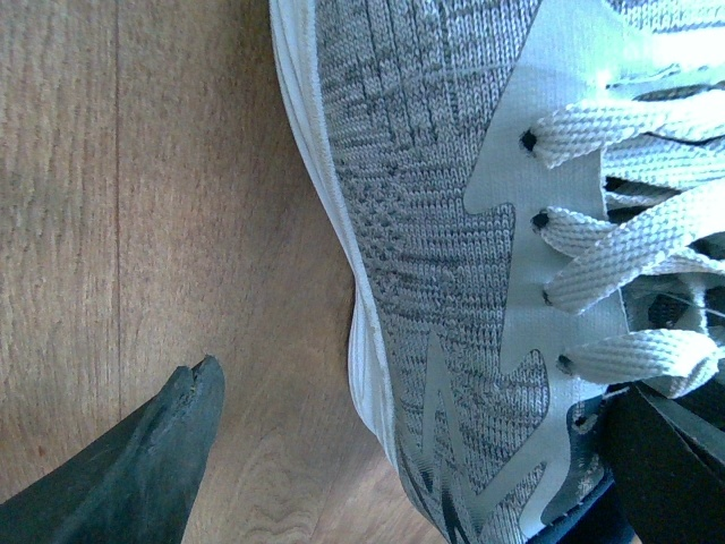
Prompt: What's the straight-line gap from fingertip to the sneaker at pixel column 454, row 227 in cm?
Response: ~3.6 cm

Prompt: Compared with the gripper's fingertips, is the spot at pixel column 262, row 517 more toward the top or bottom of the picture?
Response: bottom

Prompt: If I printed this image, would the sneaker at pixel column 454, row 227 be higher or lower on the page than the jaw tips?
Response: higher

